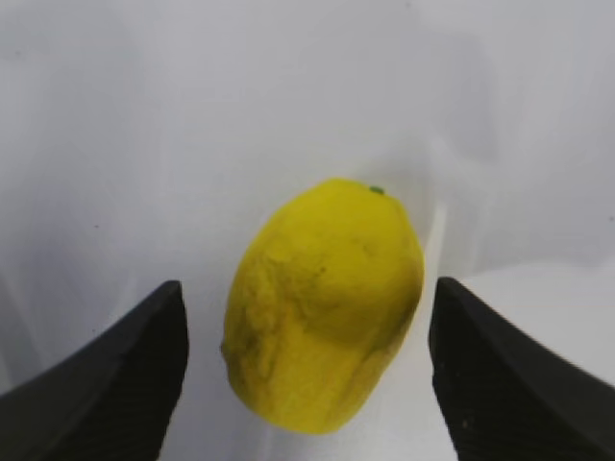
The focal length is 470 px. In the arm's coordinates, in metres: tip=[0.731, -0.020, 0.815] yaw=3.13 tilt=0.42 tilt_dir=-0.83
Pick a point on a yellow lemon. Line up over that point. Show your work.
Yellow lemon: pixel (323, 298)
Spot straight below the gripper: (305, 311)
Gap right in the image: about 0.007 m
Gap up in the image: about 0.006 m
Image right, in the arm's axes = (cos(yaw), sin(yaw)) = (cos(3.13), sin(3.13)) = (-1.000, 0.012)
Image up, in the arm's axes = (-sin(yaw), cos(yaw)) = (-0.012, -1.000)
Move = gap right * image right + gap up * image up = 0.007 * (-1.000, 0.012) + 0.006 * (-0.012, -1.000) = (-0.007, -0.006) m
Goal = tip + move = (0.731, -0.020) + (-0.007, -0.006) = (0.724, -0.026) m
Distance to move = sqrt((-0.007)^2 + (-0.006)^2) = 0.009 m
Already lined up (within 0.02 m)? 0.009 < 0.02, so yes
